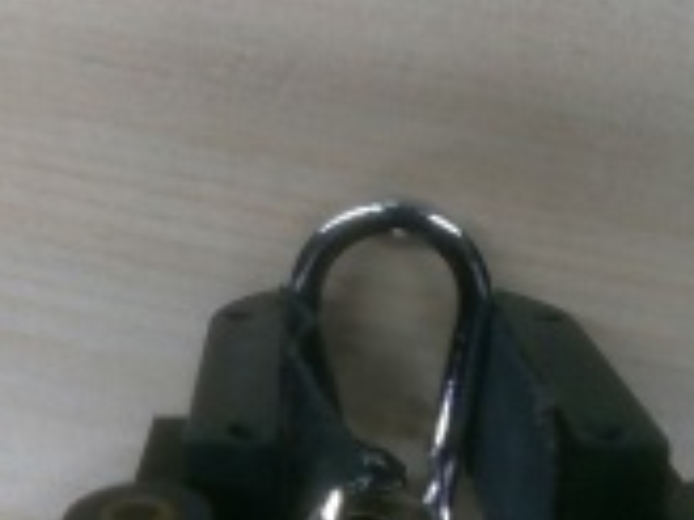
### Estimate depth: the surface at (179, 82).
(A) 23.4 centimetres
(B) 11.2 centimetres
(B) 11.2 centimetres

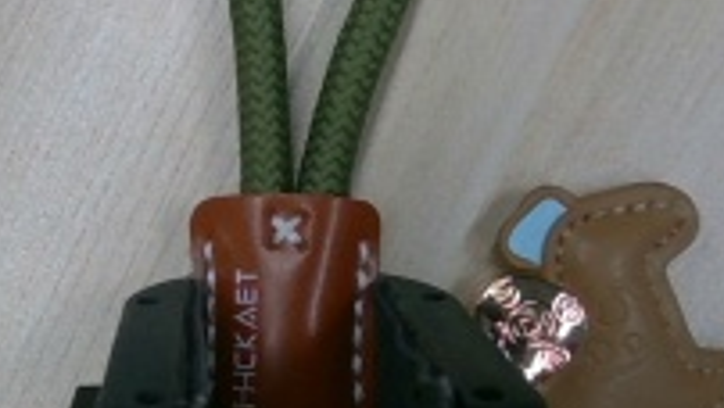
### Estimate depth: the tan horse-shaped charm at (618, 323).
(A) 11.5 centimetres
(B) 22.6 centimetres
(A) 11.5 centimetres

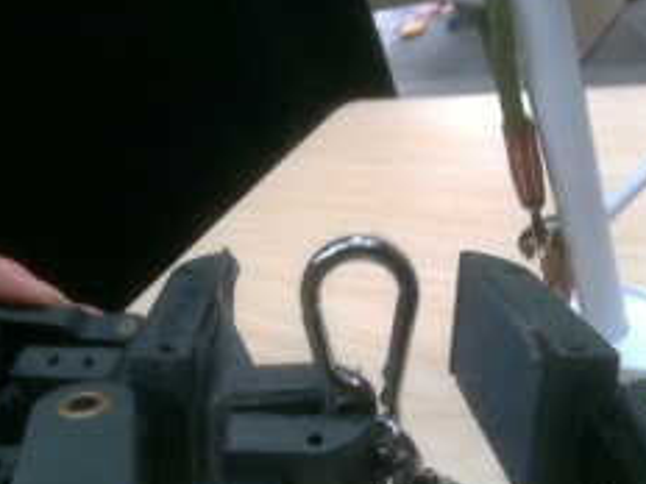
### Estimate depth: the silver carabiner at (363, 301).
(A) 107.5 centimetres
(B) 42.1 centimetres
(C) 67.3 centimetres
(B) 42.1 centimetres

